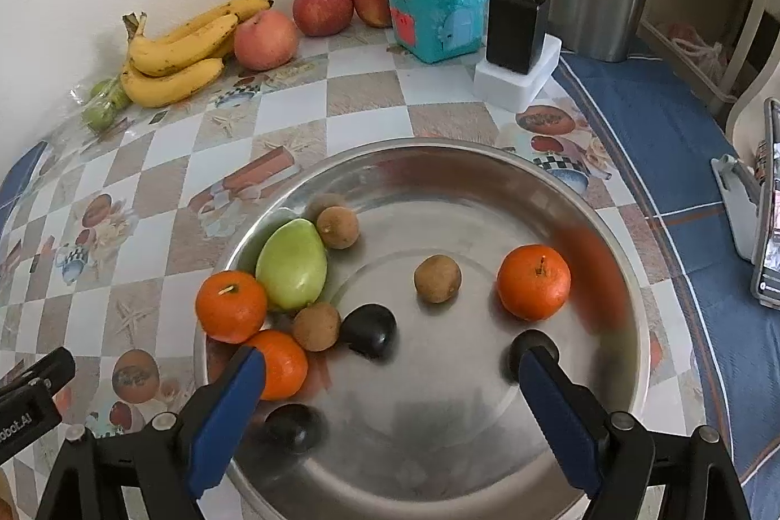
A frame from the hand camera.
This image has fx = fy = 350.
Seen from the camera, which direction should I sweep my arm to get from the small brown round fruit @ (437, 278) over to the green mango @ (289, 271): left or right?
left

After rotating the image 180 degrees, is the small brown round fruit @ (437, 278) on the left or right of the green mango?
left

